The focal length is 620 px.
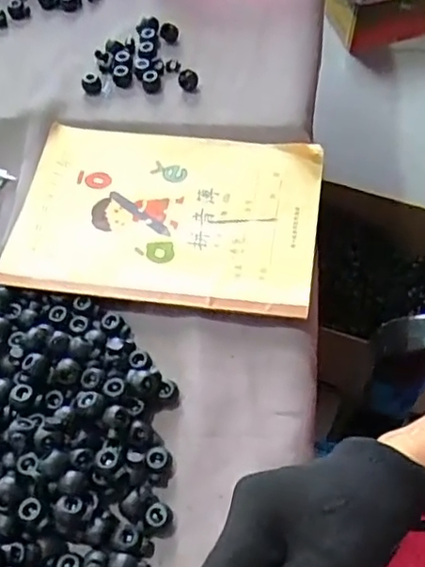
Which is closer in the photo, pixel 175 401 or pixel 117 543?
pixel 117 543

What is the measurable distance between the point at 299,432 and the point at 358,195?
59.5 centimetres

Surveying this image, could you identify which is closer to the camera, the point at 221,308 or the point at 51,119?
the point at 221,308

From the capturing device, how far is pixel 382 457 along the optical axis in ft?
0.951

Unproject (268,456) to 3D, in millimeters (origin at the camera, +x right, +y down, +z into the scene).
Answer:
(32, 99, 351)

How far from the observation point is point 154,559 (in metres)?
0.327

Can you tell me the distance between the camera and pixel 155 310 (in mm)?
410

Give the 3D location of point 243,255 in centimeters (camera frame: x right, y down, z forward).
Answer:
(2.1, -1.9, 41.8)

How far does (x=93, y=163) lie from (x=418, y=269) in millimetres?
625

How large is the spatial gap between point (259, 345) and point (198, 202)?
118mm

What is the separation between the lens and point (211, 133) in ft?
1.566

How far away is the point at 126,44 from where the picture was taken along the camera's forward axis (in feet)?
1.736

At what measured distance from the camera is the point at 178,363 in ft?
1.293

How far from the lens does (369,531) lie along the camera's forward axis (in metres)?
0.263

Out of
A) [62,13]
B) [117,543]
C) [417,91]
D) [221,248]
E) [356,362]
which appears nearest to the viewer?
[117,543]

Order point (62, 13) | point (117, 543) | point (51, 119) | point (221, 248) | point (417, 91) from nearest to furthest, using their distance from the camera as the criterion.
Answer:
point (117, 543) → point (221, 248) → point (51, 119) → point (62, 13) → point (417, 91)

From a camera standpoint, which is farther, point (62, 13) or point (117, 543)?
point (62, 13)

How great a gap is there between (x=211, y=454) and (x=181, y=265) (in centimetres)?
12.9

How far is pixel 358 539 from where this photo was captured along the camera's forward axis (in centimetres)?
26.1

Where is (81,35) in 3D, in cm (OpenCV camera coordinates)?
(-11.5, -21.8, 55.3)

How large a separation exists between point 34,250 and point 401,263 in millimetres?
661

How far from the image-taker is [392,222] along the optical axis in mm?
908

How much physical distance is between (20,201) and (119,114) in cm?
10.7
